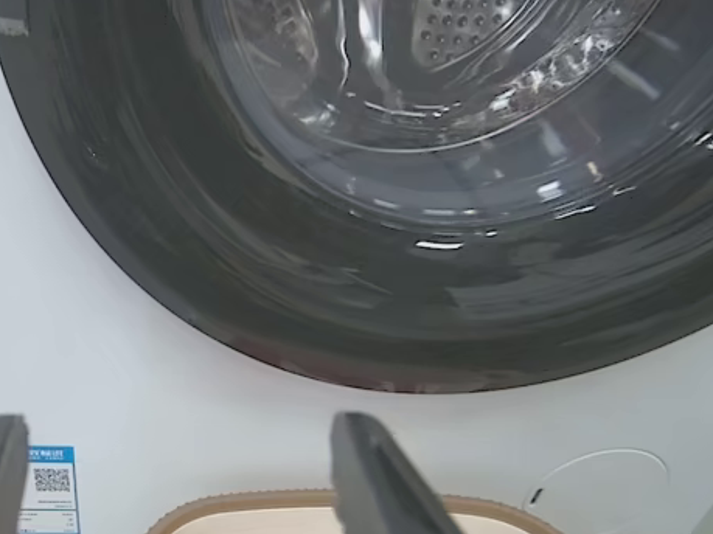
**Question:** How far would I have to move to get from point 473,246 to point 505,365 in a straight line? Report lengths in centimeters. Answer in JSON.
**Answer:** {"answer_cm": 7.9}

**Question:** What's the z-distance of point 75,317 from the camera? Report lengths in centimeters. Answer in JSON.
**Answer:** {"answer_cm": 44.1}

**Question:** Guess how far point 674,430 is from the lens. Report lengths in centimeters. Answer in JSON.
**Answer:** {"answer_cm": 61.9}

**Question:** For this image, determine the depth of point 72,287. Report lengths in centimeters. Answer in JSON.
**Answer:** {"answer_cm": 42.9}

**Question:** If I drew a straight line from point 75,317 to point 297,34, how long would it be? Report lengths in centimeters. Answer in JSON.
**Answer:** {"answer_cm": 20.8}

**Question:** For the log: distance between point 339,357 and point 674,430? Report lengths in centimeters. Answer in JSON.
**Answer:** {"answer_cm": 30.2}

